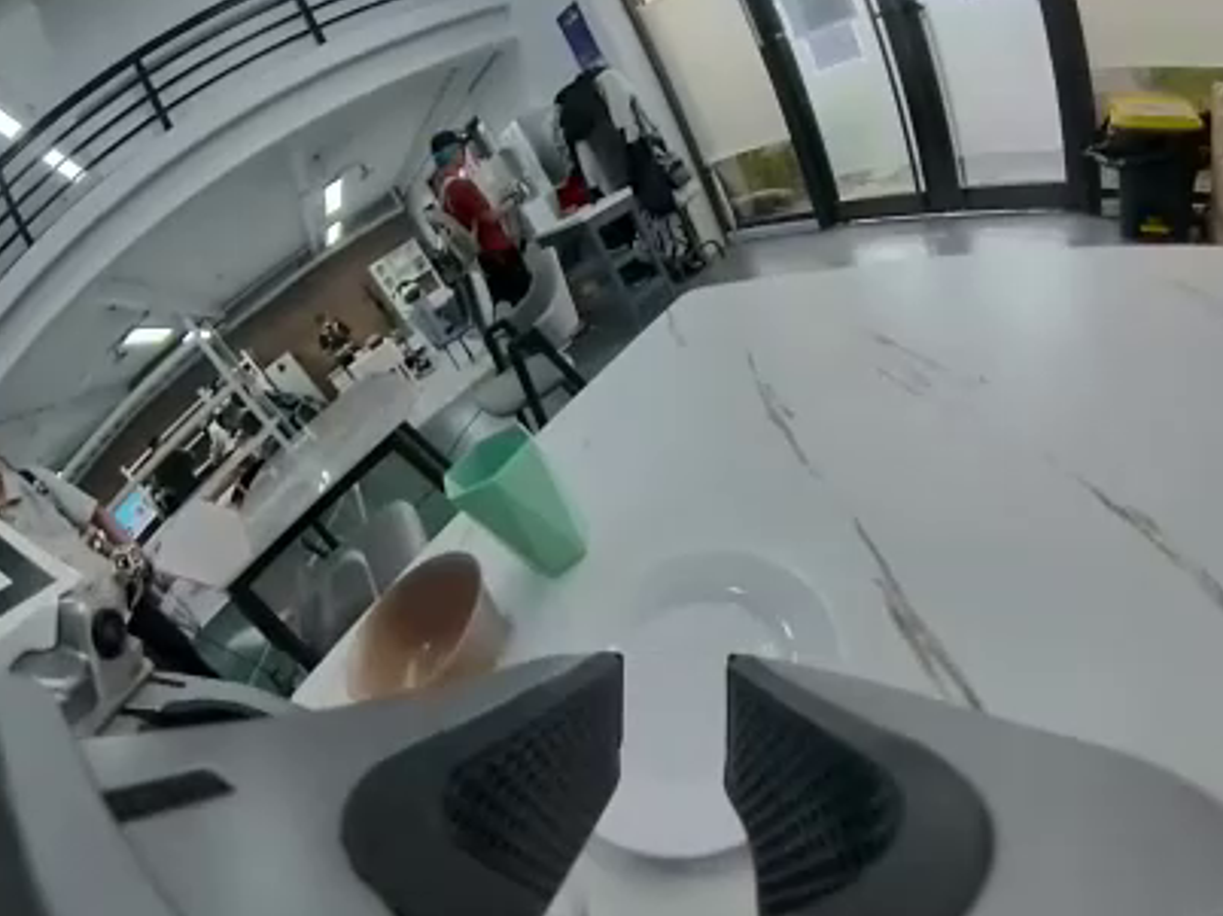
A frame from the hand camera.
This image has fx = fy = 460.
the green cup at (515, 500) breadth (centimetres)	5.4
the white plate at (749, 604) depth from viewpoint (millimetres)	234
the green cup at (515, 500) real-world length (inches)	4.1
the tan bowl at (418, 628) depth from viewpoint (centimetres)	29.3
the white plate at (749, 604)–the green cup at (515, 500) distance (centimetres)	15.1
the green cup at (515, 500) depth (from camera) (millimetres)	271
